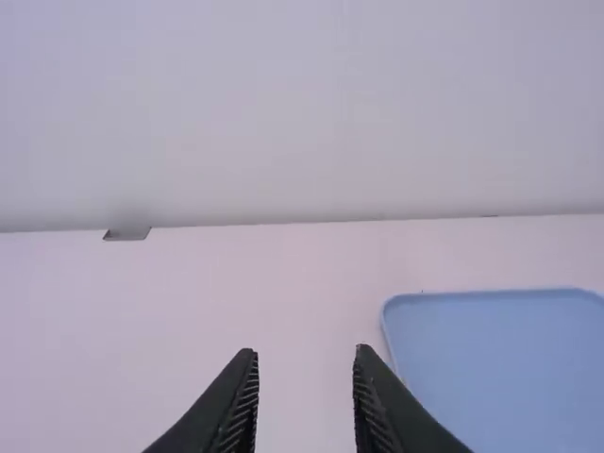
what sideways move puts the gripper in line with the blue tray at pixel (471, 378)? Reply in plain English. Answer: Measured left/right from the fingertips, the blue tray at pixel (471, 378) sits 16.1 cm to the right.
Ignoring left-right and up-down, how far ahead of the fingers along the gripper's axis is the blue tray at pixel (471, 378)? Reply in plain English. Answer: Along the gripper's pointing direction, the blue tray at pixel (471, 378) lies ahead of the fingertips by 18.7 cm.
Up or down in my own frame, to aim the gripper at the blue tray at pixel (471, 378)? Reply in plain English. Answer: In the end effector's frame, pointing straight at the blue tray at pixel (471, 378) requires the gripper to move down.
